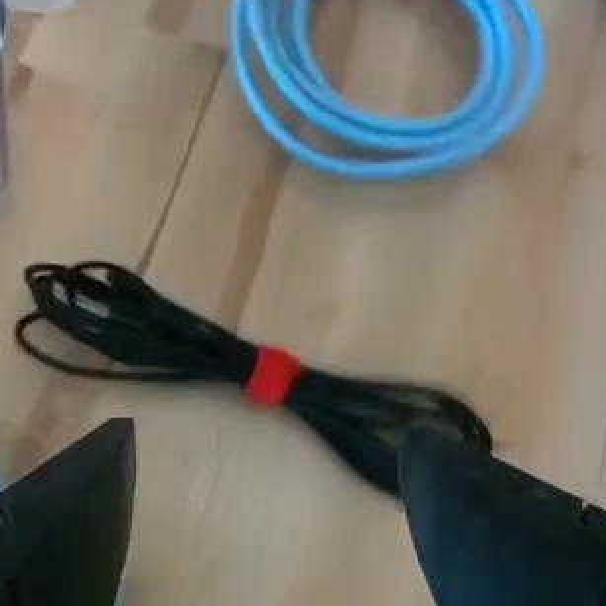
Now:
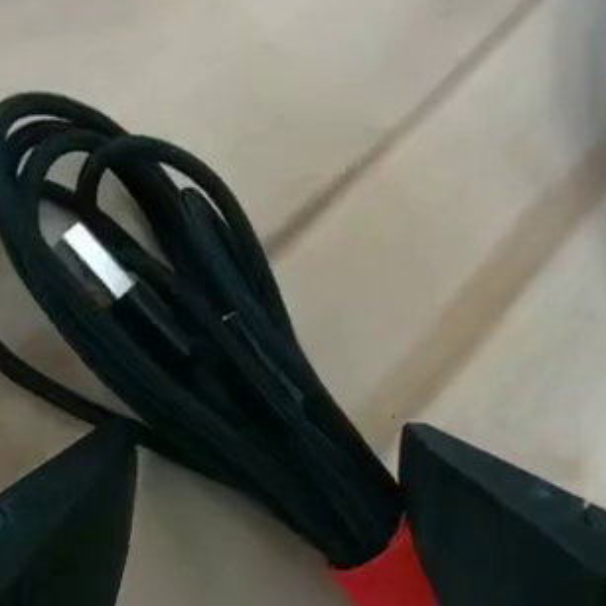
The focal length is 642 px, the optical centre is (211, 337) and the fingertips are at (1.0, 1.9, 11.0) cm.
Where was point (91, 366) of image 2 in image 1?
[100, 351]
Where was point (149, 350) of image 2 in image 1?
[125, 328]
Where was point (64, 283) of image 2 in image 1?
[83, 319]
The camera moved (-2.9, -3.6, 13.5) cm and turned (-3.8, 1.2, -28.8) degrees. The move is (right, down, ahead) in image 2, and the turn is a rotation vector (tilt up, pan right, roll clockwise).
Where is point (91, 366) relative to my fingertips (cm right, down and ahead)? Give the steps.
Same point in image 1: (100, 351)
Lens distortion: small
Without the rotation = (100, 351) rotated by (3.8, -1.2, 28.8) degrees = (104, 251)
Disparity in y = 251 − 366 = -115 px
Pixels from centre = 251 − 337 = -86 px
Depth = (focal length × move down − pixels from centre × move ahead) ÷ disparity = (642 × (-3.6) − (-86) × 13.5) ÷ (-115) = (-2311.2 − (-1161)) ÷ (-115) = -1150.2 ÷ (-115) = 10.0 cm
Right of the camera = (x − centre x) × depth ÷ focal length = (91 − 211) × 10.0 ÷ 642 = -1.9 cm
Down from the camera = (y − centre y) × depth ÷ focal length = (366 − 337) × 10.0 ÷ 642 = 0.5 cm
Offset = (right, down, depth) − fingertips = (-1.9, 0.5, 10.0) − (1.0, 1.9, 11.0) = (-2.9, -1.4, -1.0) cm
Would the fingertips close on that exact spot? maybe
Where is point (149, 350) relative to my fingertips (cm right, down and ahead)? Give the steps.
Same point in image 1: (125, 328)
Lens distortion: small
Without the rotation = (125, 328) rotated by (3.8, -1.2, 28.8) degrees = (137, 243)
Disparity in y = 243 − 350 = -107 px
Pixels from centre = 243 − 337 = -94 px
Depth = (focal length × move down − pixels from centre × move ahead) ÷ disparity = (642 × (-3.6) − (-94) × 13.5) ÷ (-107) = (-2311.2 − (-1269)) ÷ (-107) = -1042.2 ÷ (-107) = 9.7 cm
Right of the camera = (x − centre x) × depth ÷ focal length = (149 − 211) × 9.7 ÷ 642 = -0.9 cm
Down from the camera = (y − centre y) × depth ÷ focal length = (350 − 337) × 9.7 ÷ 642 = 0.2 cm
Offset = (right, down, depth) − fingertips = (-0.9, 0.2, 9.7) − (1.0, 1.9, 11.0) = (-1.9, -1.7, -1.3) cm
Would the fingertips close on that exact spot? no
